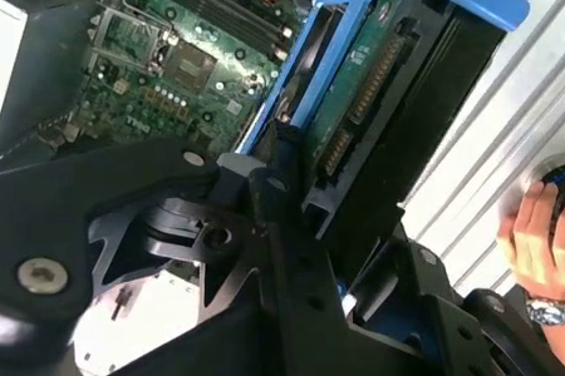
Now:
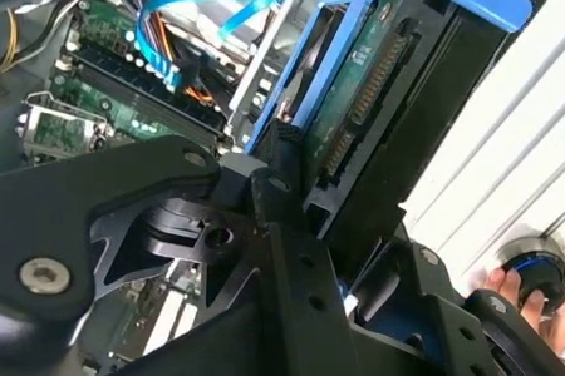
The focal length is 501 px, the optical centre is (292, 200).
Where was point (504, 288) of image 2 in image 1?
[540, 199]
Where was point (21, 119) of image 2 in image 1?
[94, 21]
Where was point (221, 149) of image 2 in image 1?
[279, 52]
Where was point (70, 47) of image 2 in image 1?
out of view
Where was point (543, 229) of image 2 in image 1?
out of view
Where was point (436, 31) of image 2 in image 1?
moved
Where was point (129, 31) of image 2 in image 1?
out of view
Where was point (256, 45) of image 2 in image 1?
out of view
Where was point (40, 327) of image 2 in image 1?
on the gripper
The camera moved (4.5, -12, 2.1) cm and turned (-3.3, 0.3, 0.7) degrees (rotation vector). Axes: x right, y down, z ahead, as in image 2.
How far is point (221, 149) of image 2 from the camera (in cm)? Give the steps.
Same point in image 1: (279, 52)
Lens distortion: small
Without the rotation = (279, 52) rotated by (3.3, -0.3, -0.7) degrees = (274, 20)
Parallax in y = 20 - 149 = -129 px
Pixels from centre = 20 - 200 = -180 px
Depth = (focal length * move down - pixels from centre * move ahead) / parallax = (501 * (-12) - (-180) * 2.1) / (-129) = (-6012 - (-378)) / (-129) = -5634 / (-129) = 43.7 cm
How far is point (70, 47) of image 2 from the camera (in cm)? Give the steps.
Same point in image 1: out of view, so can't triangulate
Depth by eye: about 39.5 cm
